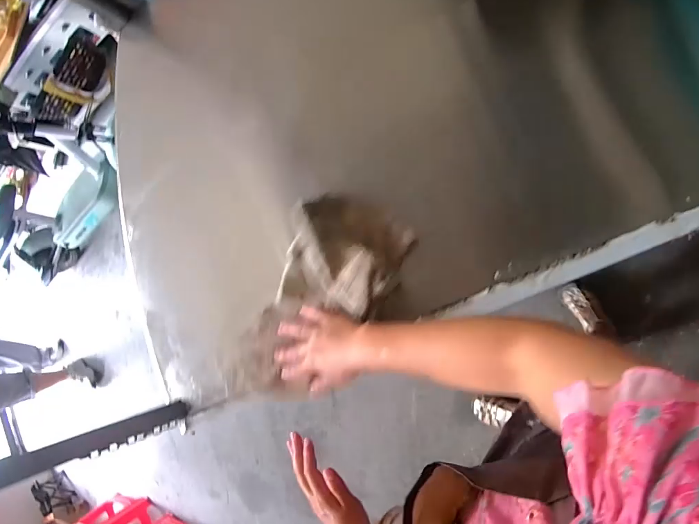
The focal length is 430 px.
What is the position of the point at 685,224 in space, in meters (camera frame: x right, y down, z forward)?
(0.399, -0.060, 0.405)

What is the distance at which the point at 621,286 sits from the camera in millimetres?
1073

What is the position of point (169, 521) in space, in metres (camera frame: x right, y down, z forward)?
(-0.978, 1.153, 1.679)

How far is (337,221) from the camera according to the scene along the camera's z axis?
545 mm

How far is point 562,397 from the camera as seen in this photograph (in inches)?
7.72

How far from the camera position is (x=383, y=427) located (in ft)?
4.330

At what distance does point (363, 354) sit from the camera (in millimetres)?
457

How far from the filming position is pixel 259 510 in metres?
1.500

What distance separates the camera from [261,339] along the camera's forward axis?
593 mm

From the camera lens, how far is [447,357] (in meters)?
0.377

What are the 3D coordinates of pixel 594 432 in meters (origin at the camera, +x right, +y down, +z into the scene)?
(0.109, 0.078, 0.161)

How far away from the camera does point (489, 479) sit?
24.1cm
